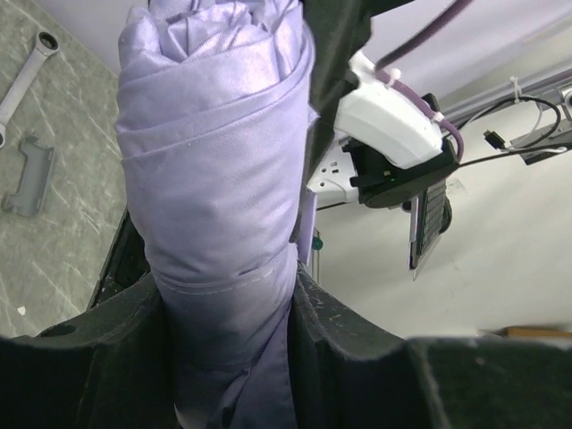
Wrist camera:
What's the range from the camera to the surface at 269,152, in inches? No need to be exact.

Approximately 3 in

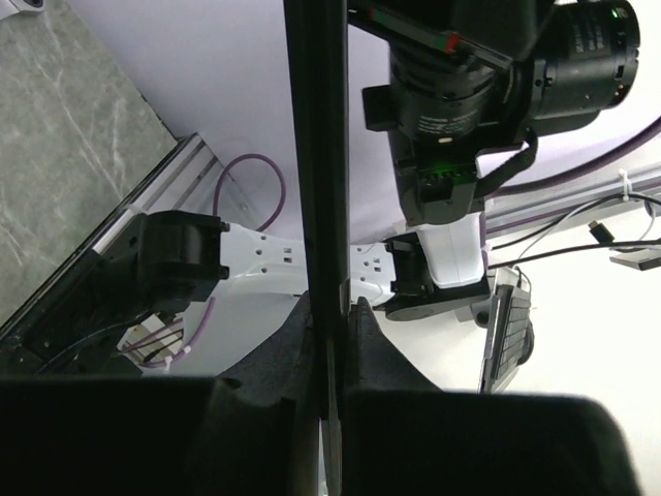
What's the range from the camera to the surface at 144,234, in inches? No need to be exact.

Approximately 16 in

